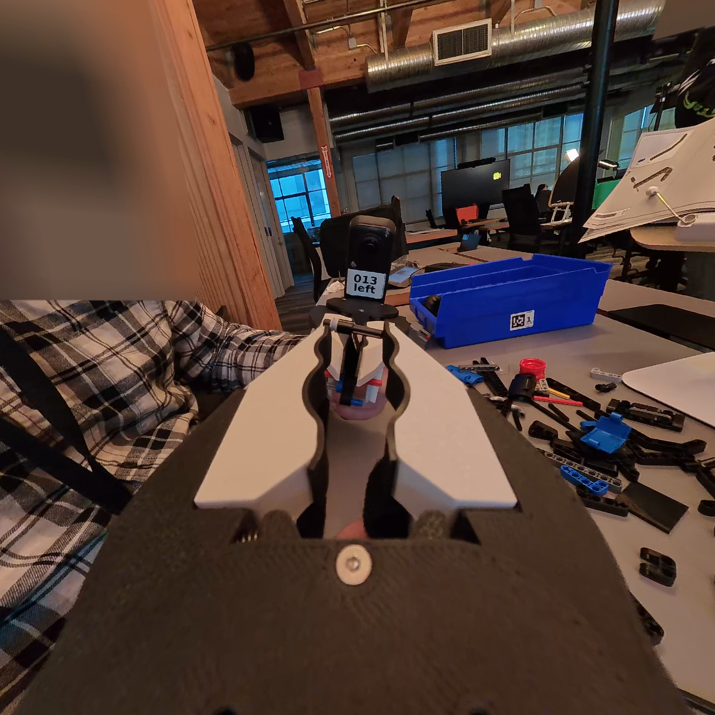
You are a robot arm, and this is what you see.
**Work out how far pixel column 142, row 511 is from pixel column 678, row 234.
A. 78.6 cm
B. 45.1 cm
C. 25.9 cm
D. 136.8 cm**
B

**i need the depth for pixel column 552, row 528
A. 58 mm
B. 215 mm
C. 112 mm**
A

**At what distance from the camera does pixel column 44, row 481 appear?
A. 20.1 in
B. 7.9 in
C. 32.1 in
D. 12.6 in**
B

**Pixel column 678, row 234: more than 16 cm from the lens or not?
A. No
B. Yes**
B

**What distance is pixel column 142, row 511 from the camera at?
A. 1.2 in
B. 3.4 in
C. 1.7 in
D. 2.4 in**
D

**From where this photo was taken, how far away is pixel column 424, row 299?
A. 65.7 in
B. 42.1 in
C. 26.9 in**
C

